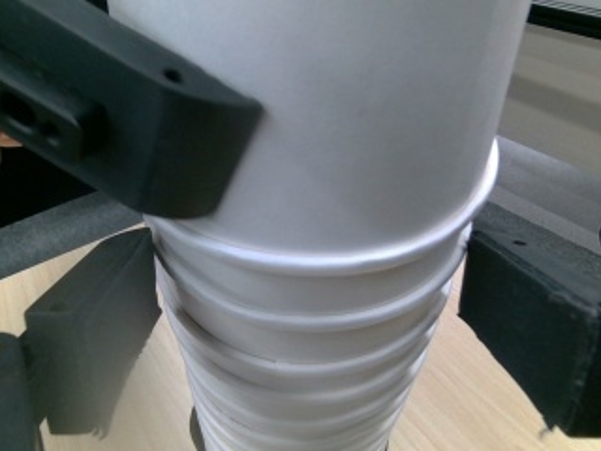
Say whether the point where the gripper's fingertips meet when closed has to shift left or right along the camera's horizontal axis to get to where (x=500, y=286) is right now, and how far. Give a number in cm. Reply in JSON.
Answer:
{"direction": "right", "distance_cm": 4.0}

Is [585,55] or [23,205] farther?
[23,205]

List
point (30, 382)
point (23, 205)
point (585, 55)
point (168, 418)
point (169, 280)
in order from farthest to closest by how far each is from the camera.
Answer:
point (23, 205), point (585, 55), point (168, 418), point (169, 280), point (30, 382)

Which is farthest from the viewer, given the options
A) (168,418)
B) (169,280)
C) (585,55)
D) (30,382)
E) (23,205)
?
(23,205)

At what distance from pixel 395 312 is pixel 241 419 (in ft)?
0.172

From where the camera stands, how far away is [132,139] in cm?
6.3

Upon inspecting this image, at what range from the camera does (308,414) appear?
0.096 metres

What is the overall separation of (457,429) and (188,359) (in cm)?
29.8

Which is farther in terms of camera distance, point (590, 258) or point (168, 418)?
point (590, 258)

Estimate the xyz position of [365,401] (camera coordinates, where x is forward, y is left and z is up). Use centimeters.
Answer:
(9.7, -1.5, -4.1)

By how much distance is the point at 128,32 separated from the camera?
0.064 m

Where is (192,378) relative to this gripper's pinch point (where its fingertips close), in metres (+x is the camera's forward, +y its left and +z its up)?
(0.001, 0.032, -0.037)

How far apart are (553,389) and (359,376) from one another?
36mm

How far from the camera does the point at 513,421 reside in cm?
33.2

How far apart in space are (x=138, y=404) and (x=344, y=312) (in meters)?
0.324

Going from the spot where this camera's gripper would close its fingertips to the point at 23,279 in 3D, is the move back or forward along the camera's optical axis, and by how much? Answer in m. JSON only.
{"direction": "forward", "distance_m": 0.316}

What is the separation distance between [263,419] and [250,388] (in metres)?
0.014

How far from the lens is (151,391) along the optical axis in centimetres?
34.1

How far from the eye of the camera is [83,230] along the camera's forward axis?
1.342 metres

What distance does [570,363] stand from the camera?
0.071 metres

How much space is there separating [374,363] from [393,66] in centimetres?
6.0

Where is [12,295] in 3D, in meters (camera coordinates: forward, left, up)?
(0.412, 0.308, -0.075)

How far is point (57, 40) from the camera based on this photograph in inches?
2.37

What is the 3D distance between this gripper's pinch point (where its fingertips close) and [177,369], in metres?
0.294

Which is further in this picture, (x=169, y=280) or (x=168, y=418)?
(x=168, y=418)

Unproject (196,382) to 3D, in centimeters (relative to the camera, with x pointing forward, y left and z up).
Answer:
(11.0, 2.9, -4.3)

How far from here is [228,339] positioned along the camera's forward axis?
84mm
